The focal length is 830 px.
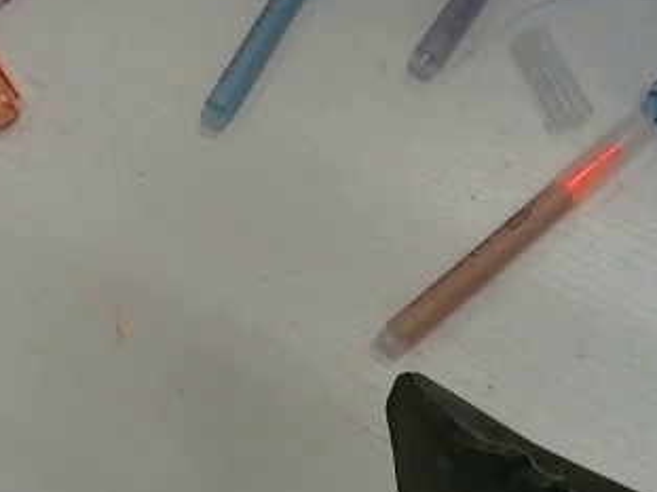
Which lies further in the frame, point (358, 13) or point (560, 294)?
point (358, 13)

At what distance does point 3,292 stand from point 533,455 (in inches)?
9.59

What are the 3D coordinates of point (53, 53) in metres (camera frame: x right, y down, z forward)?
(-0.113, -0.080, 0.334)

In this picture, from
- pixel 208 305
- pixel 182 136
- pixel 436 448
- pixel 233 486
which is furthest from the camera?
pixel 182 136

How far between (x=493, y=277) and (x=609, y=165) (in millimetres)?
56

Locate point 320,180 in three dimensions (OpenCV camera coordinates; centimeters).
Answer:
(-0.4, -2.4, 31.1)

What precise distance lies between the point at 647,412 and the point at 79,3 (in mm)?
265

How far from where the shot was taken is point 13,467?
0.919ft

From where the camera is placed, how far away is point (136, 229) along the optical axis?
30.8 centimetres

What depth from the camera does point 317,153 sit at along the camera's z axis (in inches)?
12.40

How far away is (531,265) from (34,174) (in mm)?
189

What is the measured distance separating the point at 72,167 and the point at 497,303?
167mm

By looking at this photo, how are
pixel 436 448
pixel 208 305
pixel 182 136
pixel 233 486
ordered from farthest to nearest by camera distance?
1. pixel 182 136
2. pixel 208 305
3. pixel 233 486
4. pixel 436 448

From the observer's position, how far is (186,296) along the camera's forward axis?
29.9 centimetres

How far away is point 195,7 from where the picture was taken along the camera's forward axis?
33.8cm

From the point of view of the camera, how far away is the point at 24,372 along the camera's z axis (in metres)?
0.291

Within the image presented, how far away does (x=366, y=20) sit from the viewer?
33.2 centimetres

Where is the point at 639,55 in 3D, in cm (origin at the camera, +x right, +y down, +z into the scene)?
(11.0, -6.8, 32.3)

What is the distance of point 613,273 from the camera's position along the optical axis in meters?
0.297

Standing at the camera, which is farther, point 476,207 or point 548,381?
point 476,207

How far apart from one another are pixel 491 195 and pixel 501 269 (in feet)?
0.091

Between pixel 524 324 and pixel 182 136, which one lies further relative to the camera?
pixel 182 136

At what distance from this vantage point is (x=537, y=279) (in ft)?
0.974
